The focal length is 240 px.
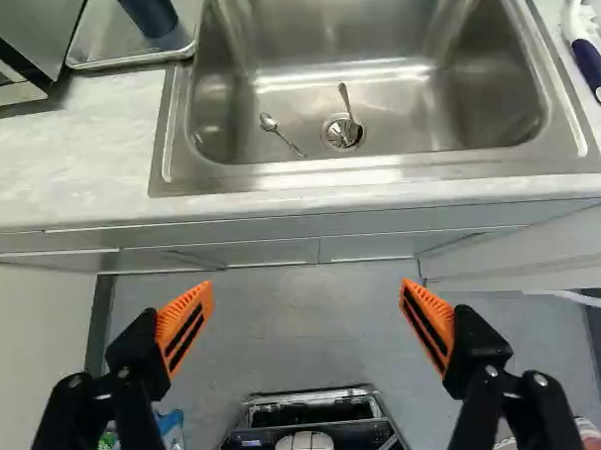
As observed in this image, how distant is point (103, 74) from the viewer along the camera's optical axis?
415mm

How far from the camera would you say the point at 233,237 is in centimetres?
44.8

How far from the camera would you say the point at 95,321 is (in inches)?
44.12

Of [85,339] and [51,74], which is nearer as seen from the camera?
[51,74]

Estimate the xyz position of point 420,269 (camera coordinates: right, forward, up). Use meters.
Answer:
(0.561, 1.087, -0.205)

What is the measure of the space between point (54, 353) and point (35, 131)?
1024 mm

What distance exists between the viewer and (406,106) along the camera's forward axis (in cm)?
59.3

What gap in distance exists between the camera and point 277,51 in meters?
0.569

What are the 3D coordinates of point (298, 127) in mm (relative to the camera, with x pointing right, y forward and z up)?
(-6, 600, 245)

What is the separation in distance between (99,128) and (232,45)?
0.313 metres

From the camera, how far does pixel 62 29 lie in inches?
14.19

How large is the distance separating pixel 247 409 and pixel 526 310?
4.286 feet

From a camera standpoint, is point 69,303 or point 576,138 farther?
point 69,303

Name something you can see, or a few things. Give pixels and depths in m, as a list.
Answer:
- steel sink (395, 169): 0.323 m
- shallow silvery tray (97, 34): 0.418 m
- drain (337, 135): 0.591 m
- pale counter (67, 163): 0.376 m

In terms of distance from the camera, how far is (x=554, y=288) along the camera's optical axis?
48.4cm

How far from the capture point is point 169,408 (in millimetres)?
1031

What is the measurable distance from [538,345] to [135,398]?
151.0 cm

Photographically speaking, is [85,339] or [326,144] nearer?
[326,144]
